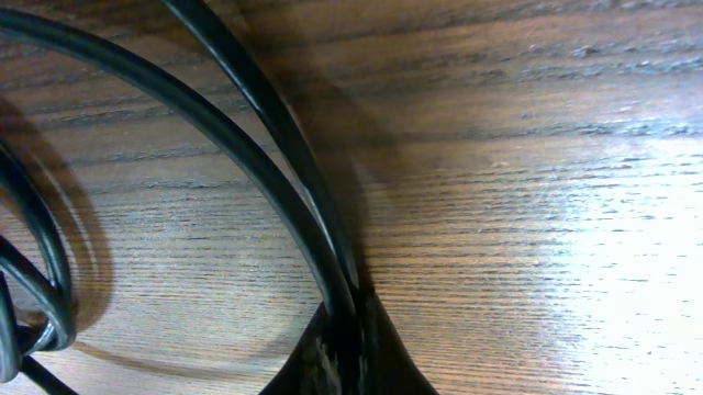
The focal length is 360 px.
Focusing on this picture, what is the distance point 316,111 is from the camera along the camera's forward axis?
7.5 centimetres

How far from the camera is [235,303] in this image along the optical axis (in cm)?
11.1

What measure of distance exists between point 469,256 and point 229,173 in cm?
6.1

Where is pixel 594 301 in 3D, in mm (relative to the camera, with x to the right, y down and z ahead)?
(57, 24, 81)

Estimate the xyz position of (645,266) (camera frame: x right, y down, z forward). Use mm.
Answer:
(63, 15, 74)

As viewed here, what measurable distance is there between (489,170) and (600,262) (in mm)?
32

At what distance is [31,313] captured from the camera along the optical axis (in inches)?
5.49

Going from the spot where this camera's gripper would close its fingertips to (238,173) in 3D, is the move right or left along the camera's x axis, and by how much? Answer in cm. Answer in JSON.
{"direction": "left", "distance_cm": 2.7}

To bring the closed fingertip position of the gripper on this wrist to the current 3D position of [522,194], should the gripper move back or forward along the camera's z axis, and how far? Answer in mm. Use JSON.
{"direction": "back", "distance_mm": 21}

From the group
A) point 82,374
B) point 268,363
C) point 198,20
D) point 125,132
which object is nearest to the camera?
point 198,20

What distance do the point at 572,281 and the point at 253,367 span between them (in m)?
0.105

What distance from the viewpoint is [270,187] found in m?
0.078

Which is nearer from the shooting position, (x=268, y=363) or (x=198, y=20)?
(x=198, y=20)

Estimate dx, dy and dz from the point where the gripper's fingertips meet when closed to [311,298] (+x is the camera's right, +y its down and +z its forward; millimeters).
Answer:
(-10, -5, 8)

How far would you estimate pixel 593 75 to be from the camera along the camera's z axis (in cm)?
6.1

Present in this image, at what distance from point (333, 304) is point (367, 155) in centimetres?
3.6

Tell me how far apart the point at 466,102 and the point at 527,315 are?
2.20 inches

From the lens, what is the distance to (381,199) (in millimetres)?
81

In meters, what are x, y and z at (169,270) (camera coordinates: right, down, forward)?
(-0.056, 0.023, 0.111)

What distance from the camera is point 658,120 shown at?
0.061 m

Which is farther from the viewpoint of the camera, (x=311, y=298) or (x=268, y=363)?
(x=268, y=363)

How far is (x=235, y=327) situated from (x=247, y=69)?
85mm

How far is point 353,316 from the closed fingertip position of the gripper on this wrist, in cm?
1.1

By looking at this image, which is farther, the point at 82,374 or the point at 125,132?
the point at 82,374

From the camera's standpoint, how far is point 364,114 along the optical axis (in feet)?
0.240

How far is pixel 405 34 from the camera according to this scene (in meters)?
0.064

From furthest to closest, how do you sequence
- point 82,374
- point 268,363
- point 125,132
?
point 82,374 → point 268,363 → point 125,132
